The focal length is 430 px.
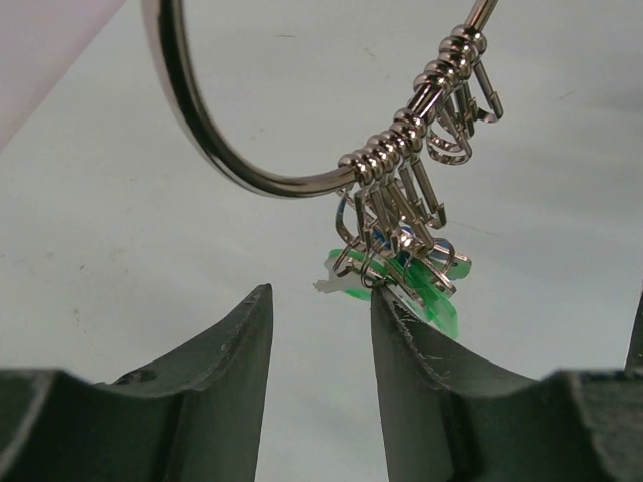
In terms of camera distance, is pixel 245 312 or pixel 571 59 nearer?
pixel 245 312

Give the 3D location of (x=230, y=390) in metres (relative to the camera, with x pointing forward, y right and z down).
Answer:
(0.078, -0.016, 0.027)

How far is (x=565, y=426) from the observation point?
0.03 metres

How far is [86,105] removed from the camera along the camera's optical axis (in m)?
0.55

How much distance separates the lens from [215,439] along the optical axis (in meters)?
0.07

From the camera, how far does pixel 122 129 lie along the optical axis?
1.679ft

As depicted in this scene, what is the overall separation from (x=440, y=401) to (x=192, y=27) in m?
0.62

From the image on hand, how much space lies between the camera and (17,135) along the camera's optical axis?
0.56m

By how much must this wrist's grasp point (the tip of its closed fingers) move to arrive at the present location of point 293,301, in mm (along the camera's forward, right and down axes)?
(201, -22, 30)

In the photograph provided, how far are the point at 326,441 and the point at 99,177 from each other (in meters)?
0.38

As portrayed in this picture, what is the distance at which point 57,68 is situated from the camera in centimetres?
59.6

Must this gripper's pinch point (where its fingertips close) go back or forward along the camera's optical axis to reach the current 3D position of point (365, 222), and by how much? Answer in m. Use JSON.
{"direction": "back", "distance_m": 0.025}

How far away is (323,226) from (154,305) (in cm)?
16.6

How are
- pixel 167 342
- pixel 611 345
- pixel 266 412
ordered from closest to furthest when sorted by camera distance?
pixel 611 345 → pixel 266 412 → pixel 167 342

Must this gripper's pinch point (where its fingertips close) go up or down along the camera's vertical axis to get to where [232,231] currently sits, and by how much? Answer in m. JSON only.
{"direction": "up", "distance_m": 0.028}

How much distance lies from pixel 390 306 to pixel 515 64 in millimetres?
371

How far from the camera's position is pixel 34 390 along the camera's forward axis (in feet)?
0.11

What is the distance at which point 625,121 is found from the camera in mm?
343

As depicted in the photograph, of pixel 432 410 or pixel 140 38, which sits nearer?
pixel 432 410

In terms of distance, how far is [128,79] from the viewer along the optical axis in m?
0.55

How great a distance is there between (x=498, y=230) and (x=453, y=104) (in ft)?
0.77

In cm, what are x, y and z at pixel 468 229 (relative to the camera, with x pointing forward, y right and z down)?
(33.7, 11.5, -0.9)

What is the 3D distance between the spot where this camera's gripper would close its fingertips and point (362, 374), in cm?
18.1

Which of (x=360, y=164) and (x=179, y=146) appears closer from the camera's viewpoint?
(x=360, y=164)

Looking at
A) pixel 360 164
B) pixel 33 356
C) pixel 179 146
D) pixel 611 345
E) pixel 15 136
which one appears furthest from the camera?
pixel 15 136

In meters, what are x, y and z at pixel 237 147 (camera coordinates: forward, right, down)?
(0.446, -0.086, -0.097)

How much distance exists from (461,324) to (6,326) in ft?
1.39
